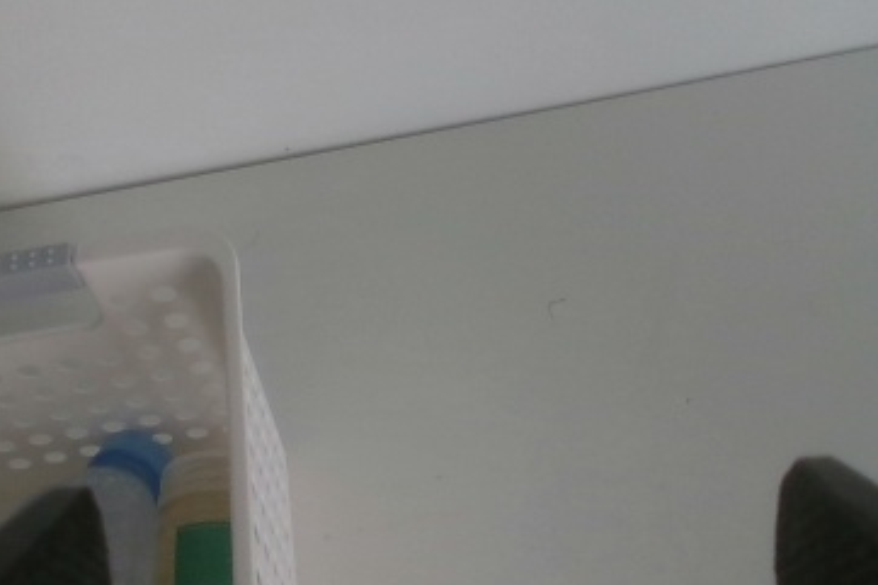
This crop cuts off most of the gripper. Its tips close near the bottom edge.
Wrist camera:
remaining end effector advance to the blue cap at column 132, row 464? A rough figure will do. -> 306 mm
How far do the fingertips need to slide left or right to match up with the blue cap at column 132, row 464? A rough figure will do. -> left 124 mm
